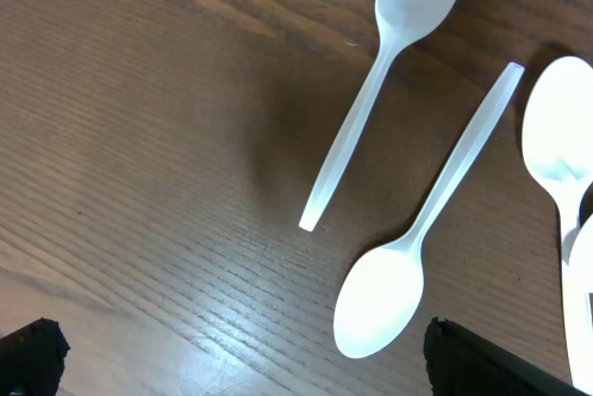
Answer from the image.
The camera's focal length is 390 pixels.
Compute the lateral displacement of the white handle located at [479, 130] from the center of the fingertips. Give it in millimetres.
right: 122 millimetres
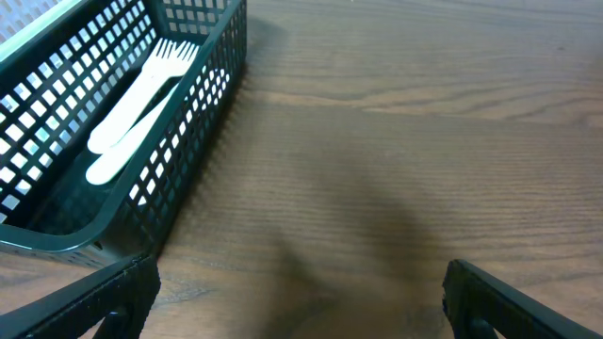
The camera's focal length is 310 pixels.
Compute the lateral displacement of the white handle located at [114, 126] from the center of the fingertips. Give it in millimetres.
left: 167 millimetres
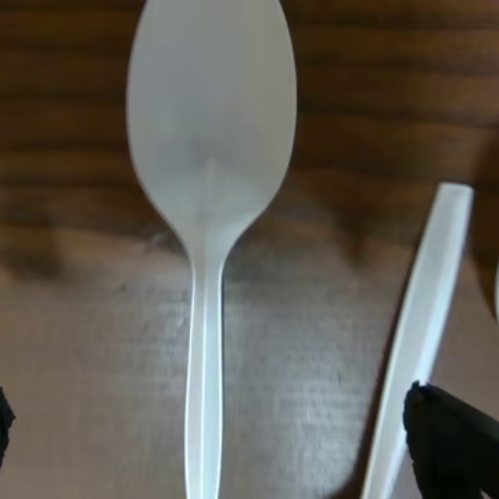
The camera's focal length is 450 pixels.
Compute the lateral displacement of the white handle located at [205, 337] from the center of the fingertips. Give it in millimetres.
right: 2 millimetres
